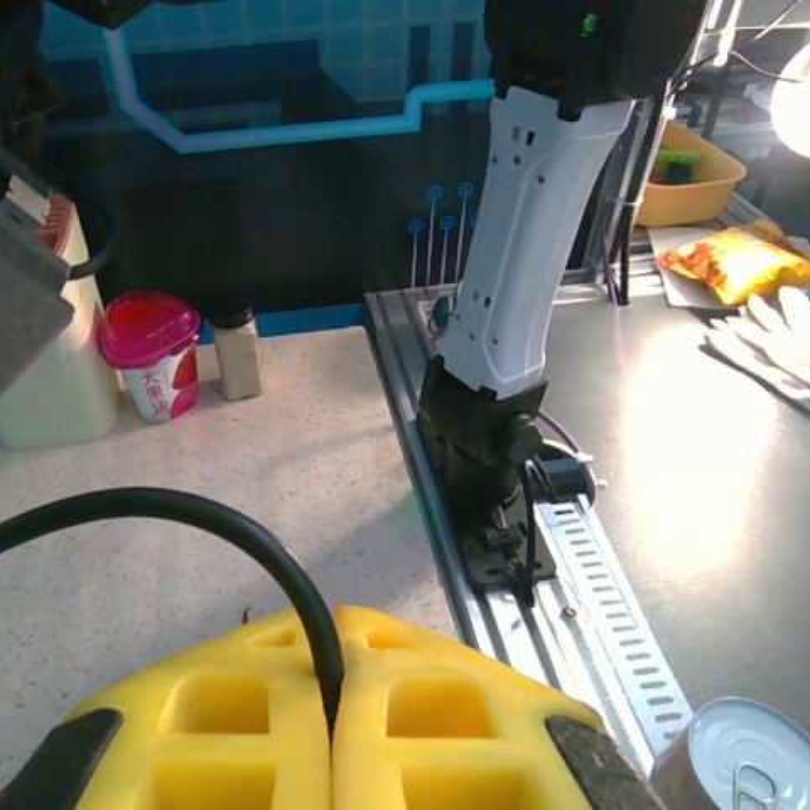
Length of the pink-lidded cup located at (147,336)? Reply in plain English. In the real world, the longest dimension of the pink-lidded cup located at (147,336) is about 13 cm.
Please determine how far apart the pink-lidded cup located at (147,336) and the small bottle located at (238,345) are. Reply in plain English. Measured point to point, the pink-lidded cup located at (147,336) and the small bottle located at (238,345) are 9 cm apart.
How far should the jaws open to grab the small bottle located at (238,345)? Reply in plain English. A grasp on the small bottle located at (238,345) requires a jaw opening of about 4 cm.
